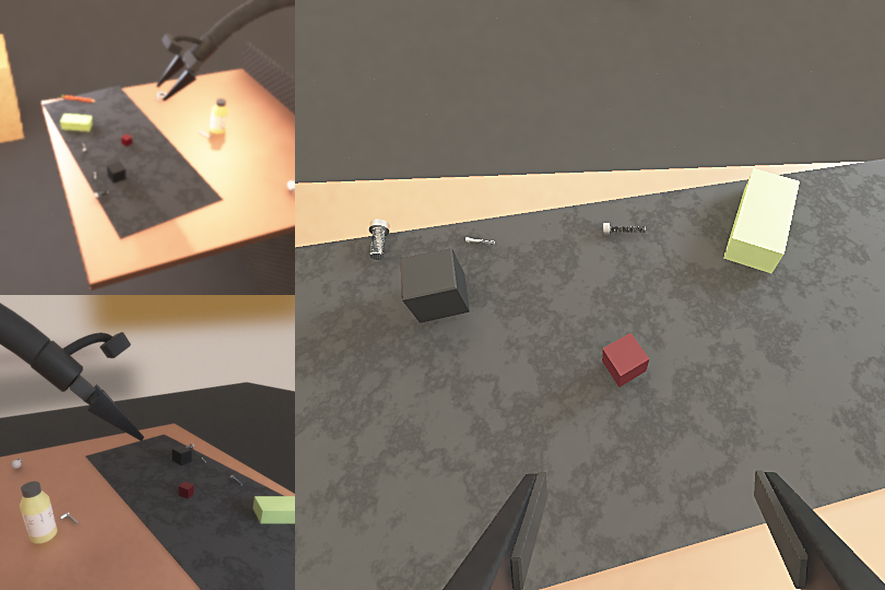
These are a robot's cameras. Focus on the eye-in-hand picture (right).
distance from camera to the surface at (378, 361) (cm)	32.2
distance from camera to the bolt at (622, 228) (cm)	37.4
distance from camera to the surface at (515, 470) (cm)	28.1
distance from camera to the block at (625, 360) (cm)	29.3
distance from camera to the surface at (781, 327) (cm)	32.9
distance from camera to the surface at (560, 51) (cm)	209.7
